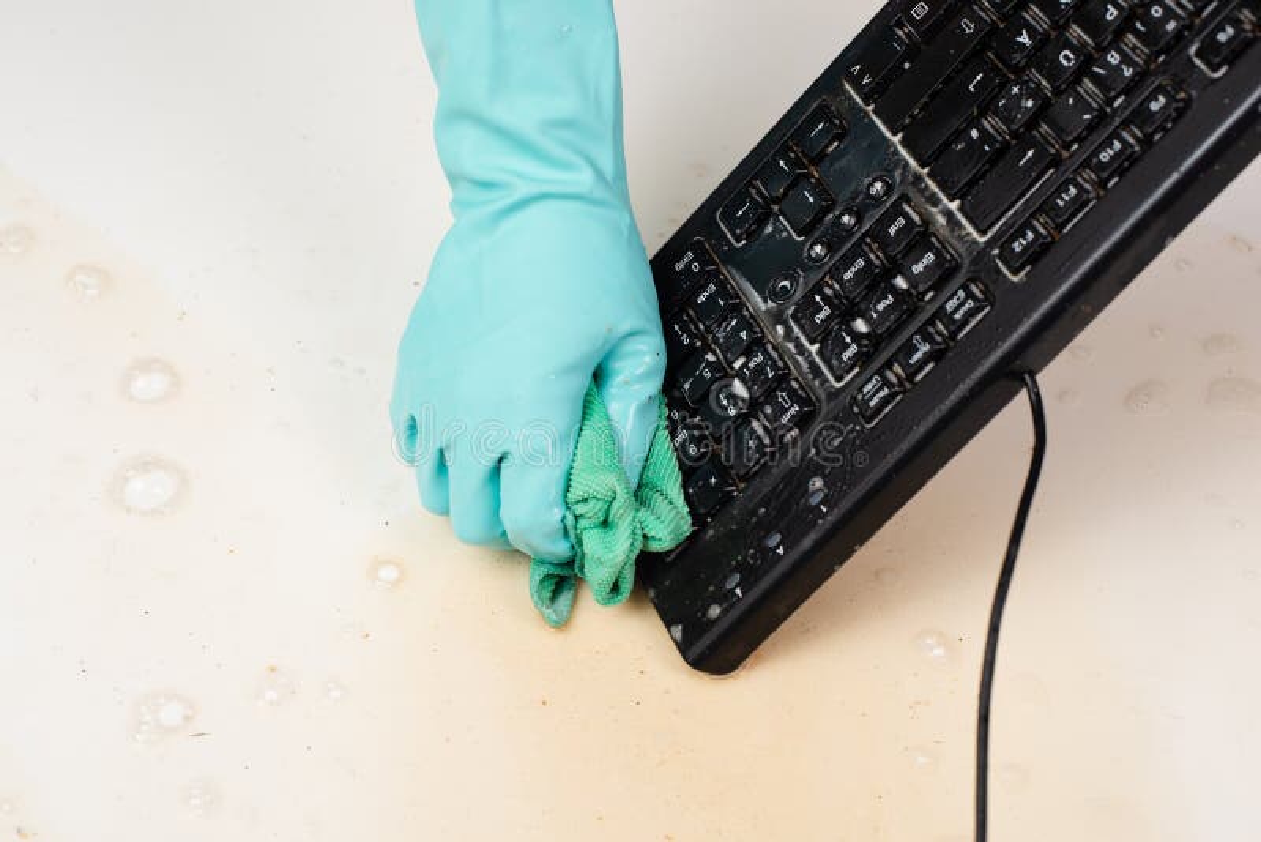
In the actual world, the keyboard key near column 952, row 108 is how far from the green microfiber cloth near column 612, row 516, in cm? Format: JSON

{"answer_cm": 16.1}

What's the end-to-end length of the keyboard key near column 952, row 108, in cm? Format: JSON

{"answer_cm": 3.7}

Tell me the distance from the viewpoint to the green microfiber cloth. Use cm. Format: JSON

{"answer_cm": 57.6}

